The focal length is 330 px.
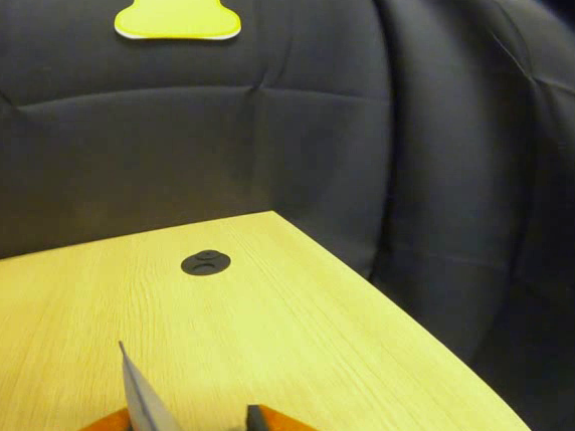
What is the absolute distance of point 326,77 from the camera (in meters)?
0.460

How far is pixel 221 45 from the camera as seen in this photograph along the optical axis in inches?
14.58

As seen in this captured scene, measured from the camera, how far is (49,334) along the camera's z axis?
205 millimetres

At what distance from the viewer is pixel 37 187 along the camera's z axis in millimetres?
325

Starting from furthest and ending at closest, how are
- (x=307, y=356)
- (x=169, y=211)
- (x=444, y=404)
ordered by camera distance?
(x=169, y=211) → (x=307, y=356) → (x=444, y=404)

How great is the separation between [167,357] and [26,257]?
33.0 centimetres

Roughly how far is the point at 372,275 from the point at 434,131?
13.28 inches

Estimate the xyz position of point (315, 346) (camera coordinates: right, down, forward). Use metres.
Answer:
(0.025, 0.105, 0.218)

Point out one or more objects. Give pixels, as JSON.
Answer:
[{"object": "slim white tube", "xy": [158, 419]}]

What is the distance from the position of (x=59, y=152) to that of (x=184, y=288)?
255 mm

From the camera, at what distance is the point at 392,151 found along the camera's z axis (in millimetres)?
559

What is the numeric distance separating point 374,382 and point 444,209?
0.411 metres

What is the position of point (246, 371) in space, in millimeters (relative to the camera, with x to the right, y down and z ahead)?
(-22, 116, 190)

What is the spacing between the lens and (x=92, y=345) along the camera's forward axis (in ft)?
0.658

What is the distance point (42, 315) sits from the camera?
0.747ft

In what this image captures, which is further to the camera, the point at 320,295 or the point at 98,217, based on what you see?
the point at 98,217

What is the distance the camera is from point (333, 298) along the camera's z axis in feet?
0.921

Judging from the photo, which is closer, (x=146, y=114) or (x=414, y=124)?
(x=146, y=114)
